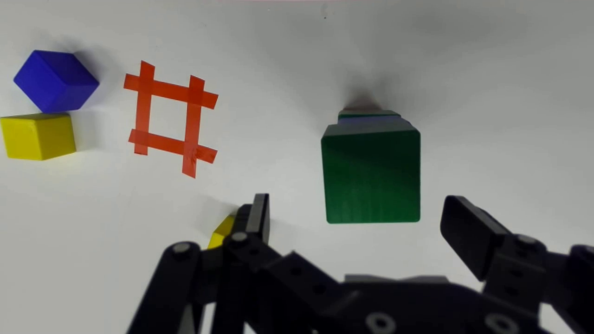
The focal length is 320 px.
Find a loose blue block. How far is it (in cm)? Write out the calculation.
Location: (55, 82)
Opposite edges: (33, 101), (77, 59)
Apparent size = √((77 − 33)² + (101 − 59)²) = 61 px
Real size ≈ 7.1 cm
Distance = focal length × real size ÷ apparent size = 320 × 7.1 ÷ 61 = 37.2 cm
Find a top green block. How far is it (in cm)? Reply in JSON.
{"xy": [371, 176], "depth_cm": 16.4}
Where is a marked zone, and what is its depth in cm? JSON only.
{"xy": [170, 119], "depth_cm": 39.2}
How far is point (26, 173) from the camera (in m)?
0.449
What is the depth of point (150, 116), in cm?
39.6
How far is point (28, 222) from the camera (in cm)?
47.2
